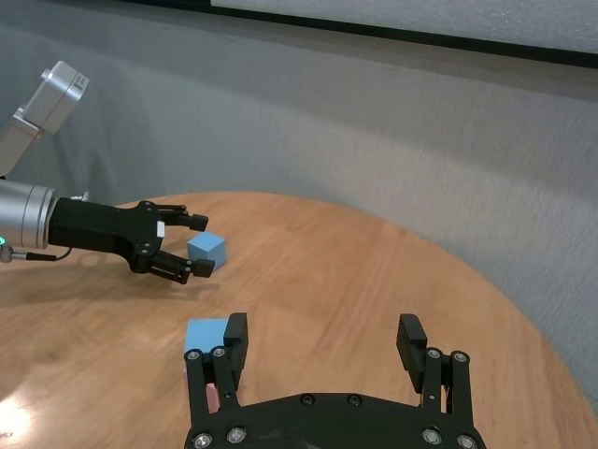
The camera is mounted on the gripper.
Q: depth from camera for the surface at 74,293
Answer in a sentence.
A: Looking through the camera, the surface at 74,293 is about 0.360 meters away.
Q: Which has the lower depth value, the surface at 28,275 or the surface at 352,434? Answer in a sentence.
A: Depth-wise, of the surface at 28,275 and the surface at 352,434, the nearer is the surface at 352,434.
Q: How far off is the surface at 205,273 from whoever took this picture? Answer in a sentence.
A: The camera sees the surface at 205,273 at a depth of 0.367 meters.
Q: Which lies at a shorter distance from the camera: the surface at 355,430 or the surface at 17,69? Answer in a sentence.
A: Looking at the surface at 355,430 and the surface at 17,69, the camera sits closer to the surface at 355,430.
Q: Along the viewing direction, how far away is the surface at 557,206? Answer in a sentence.
A: The surface at 557,206 has a depth from the camera of 0.399 meters.
